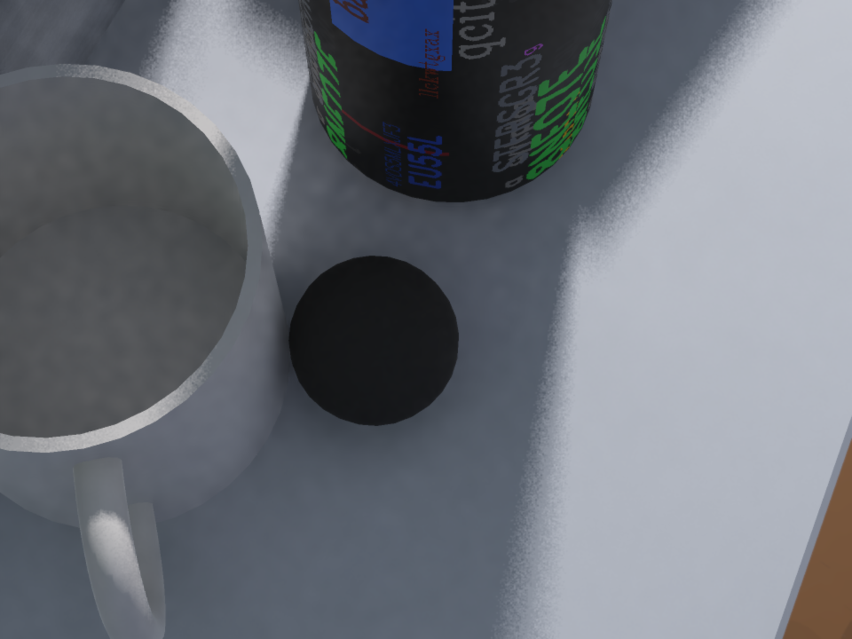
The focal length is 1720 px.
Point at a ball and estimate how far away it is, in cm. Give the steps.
Location: (374, 340)
Opposite edges: (313, 400), (433, 281)
Apparent size = sqrt((433 - 313)**2 + (400 - 281)**2) = 169 px
Real size ~ 3.9 cm
Distance from the camera = focal length * real size / apparent size = 1720 * 3.9 / 169 = 39.7 cm
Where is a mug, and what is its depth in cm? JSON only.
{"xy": [128, 319], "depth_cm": 42.2}
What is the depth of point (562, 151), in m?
0.430
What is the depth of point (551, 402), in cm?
41.9
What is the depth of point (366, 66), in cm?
37.1
